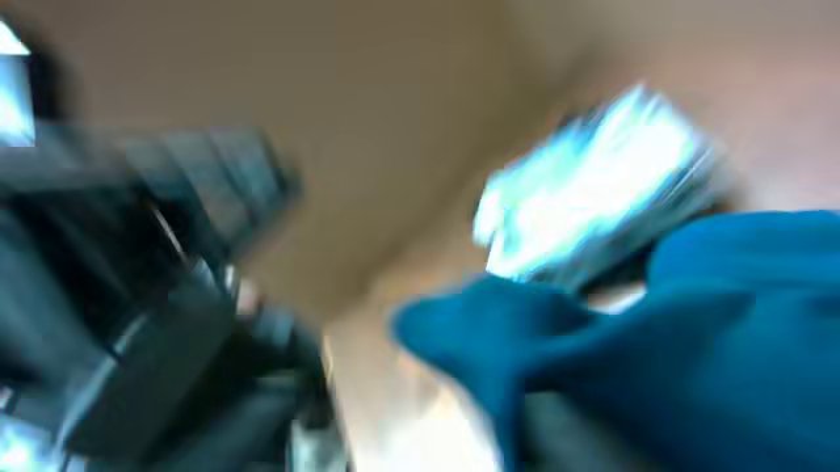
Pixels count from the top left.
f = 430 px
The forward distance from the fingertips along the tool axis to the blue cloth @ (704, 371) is 0.4in.
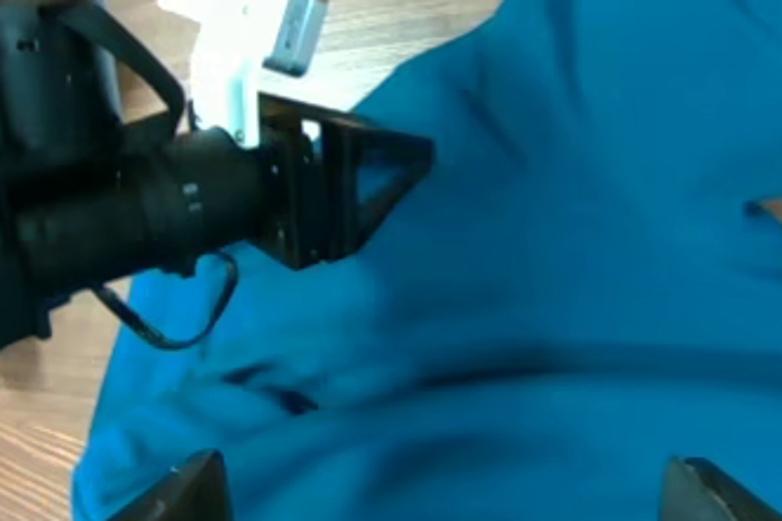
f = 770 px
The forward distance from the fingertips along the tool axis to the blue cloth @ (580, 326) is 9.8in.
